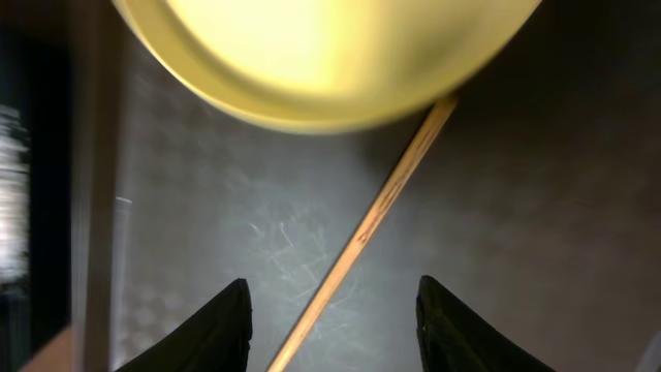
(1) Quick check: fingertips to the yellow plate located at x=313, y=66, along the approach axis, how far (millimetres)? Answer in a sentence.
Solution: Depth-wise, along the approach, the yellow plate located at x=313, y=66 lies in front of the fingers by 81mm.
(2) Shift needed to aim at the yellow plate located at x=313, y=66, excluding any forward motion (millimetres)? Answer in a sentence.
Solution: The gripper is lined up with the yellow plate located at x=313, y=66 once it moves 6mm left and 57mm up.
